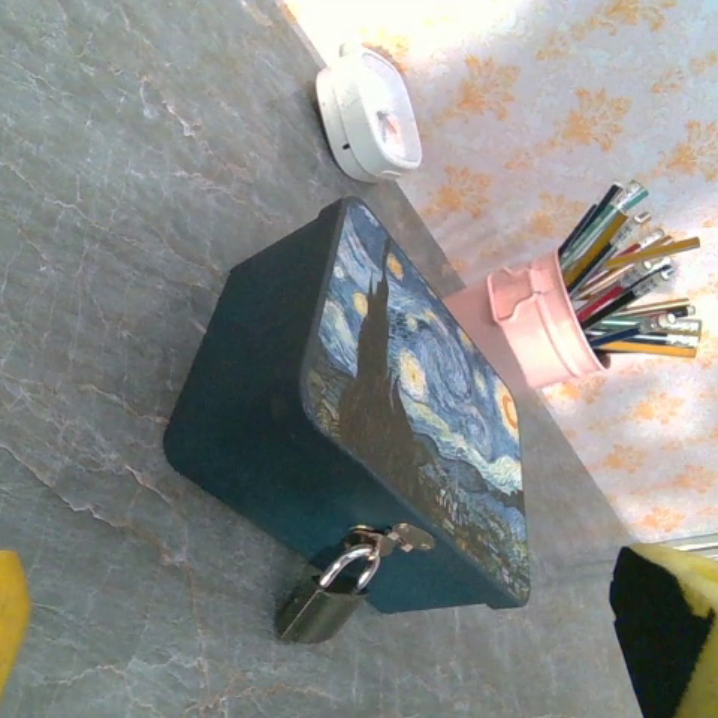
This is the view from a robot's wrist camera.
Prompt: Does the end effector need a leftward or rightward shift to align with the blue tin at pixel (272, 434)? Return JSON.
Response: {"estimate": "left"}

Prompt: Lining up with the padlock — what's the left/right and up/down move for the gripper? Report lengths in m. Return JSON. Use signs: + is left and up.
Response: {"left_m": -0.004, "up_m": -0.117}

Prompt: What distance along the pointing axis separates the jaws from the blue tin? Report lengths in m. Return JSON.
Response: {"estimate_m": 0.099}

